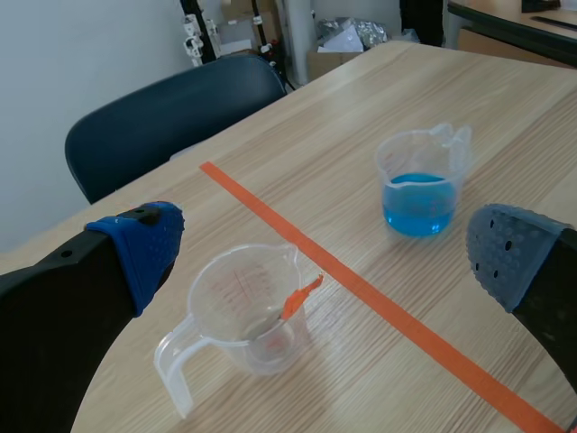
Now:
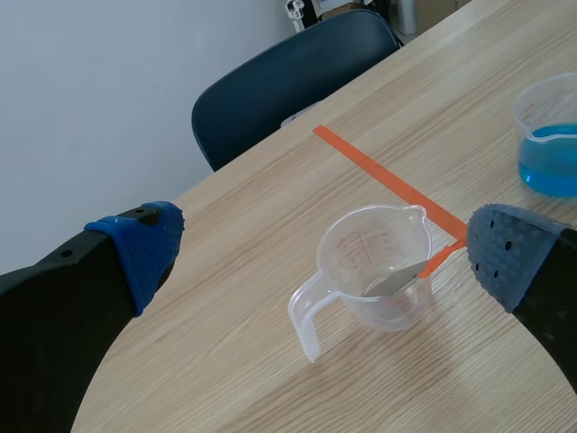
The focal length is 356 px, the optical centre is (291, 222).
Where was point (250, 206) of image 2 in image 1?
hidden
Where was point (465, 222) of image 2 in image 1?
[340, 260]
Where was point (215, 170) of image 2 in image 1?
[91, 202]
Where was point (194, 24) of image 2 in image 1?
[79, 47]
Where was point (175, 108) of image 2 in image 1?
[51, 133]
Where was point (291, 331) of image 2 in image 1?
[164, 383]
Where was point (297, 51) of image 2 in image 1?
[187, 87]
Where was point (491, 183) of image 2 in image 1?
[362, 223]
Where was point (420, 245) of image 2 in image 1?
[294, 285]
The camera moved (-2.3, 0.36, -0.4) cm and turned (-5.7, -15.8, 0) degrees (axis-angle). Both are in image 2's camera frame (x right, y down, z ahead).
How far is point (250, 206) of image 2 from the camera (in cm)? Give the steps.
Match in image 1: hidden, so can't triangulate
Depth by eye: about 51.9 cm
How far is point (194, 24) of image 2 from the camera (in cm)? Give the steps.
Match in image 1: (79, 47)
Lens distortion: small
Without the rotation = (79, 47) rotated by (5.7, 15.8, 0) degrees = (189, 24)
Shift in x = 189 - 194 = -5 px, too small to triangulate
Depth by eye: about 122.8 cm
